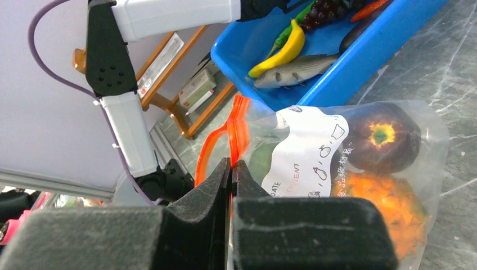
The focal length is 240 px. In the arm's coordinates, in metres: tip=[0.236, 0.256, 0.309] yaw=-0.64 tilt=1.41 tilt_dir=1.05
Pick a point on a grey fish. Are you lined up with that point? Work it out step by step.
Grey fish: at (287, 75)
Going straight down, the gripper lands at: (356, 225)
Error right in the image ≈ -0.064 m
Error up in the image ≈ 0.287 m
Image right, in the arm's axes = (cos(yaw), sin(yaw)) = (cos(-0.64), sin(-0.64)) = (0.802, -0.597)
Image up, in the arm's axes = (-sin(yaw), cos(yaw)) = (0.597, 0.802)
Move = error right × image right + error up × image up = -0.064 × (0.802, -0.597) + 0.287 × (0.597, 0.802) = (0.120, 0.268) m
Target = tip + move = (0.236, 0.256) + (0.120, 0.268) = (0.356, 0.524) m
Distance to move = √(0.120² + 0.268²) = 0.294 m
Lined up (within 0.02 m)? 0.294 ≥ 0.02, so no
